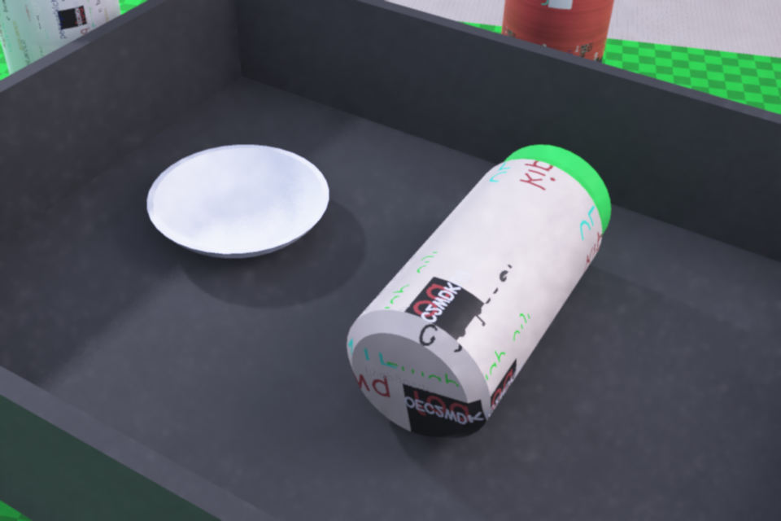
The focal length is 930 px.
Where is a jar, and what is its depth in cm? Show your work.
Position in the image: (480, 294)
Edges: (421, 246), (546, 329)
Span in pixels = √((546 − 421)² + (329 − 246)²) = 150 px
True span ≈ 5.9 cm
Distance = focal length × true span / span in pixels = 930 × 5.9 / 150 = 36.6 cm
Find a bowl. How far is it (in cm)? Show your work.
Position in the image: (237, 200)
Edges: (147, 201), (327, 201)
Span in pixels = 327 − 147 = 180 px
True span ≈ 8.6 cm
Distance = focal length × true span / span in pixels = 930 × 8.6 / 180 = 44.4 cm
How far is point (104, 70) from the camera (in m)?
0.47
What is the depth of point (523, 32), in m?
0.51
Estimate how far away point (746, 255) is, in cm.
45.8
